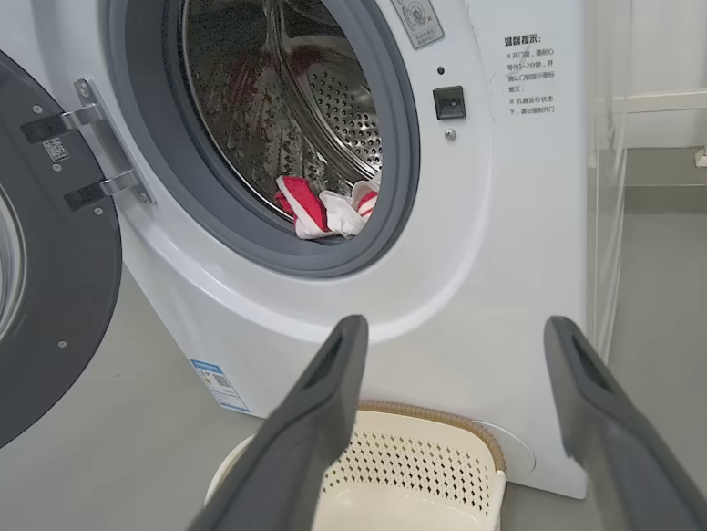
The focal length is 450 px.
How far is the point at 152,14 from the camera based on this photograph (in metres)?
0.45

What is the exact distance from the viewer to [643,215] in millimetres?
901

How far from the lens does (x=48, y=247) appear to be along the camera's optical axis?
0.51 meters

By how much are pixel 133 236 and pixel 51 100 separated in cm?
17.7

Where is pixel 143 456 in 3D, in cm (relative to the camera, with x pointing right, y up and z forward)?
(-33.9, -31.2, 80.6)

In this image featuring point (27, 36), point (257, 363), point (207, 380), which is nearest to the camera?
point (27, 36)

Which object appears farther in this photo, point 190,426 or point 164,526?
point 190,426

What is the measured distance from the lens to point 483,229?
13.26 inches

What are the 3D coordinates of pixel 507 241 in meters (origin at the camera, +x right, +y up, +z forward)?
(0.118, 0.018, 0.330)

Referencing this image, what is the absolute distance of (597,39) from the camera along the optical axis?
0.803 feet

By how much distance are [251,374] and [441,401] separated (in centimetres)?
29.8

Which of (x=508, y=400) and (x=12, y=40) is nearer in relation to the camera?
(x=508, y=400)

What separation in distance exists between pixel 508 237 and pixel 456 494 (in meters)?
0.35

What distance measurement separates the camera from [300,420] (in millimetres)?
72

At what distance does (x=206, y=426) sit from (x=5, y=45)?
23.45 inches

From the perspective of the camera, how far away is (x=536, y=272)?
13.08 inches

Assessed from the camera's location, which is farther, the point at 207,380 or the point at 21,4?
the point at 207,380

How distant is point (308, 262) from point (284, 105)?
0.36 m

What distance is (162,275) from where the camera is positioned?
0.63 meters

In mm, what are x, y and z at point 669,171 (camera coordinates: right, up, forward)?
(699, 211, 882)

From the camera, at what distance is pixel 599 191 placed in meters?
0.30

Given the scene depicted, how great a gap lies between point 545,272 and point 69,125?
49.0 centimetres

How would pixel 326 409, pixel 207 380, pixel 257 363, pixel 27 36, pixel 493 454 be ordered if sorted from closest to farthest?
pixel 326 409 → pixel 493 454 → pixel 27 36 → pixel 257 363 → pixel 207 380
